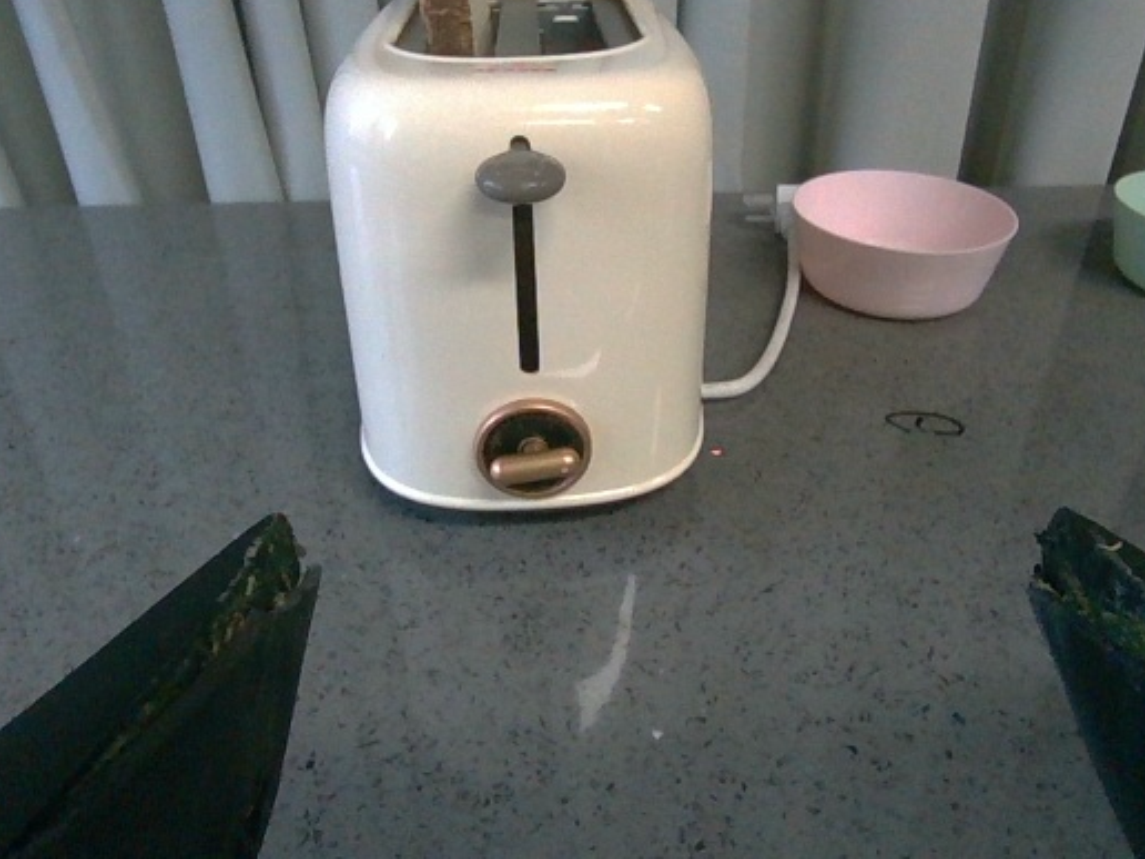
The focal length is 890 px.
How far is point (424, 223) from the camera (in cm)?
25.9
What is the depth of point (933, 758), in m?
0.242
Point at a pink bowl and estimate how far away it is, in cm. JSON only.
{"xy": [917, 258], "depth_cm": 42.8}
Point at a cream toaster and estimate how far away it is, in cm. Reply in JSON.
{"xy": [522, 187], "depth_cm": 22.5}
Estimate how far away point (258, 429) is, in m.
0.381
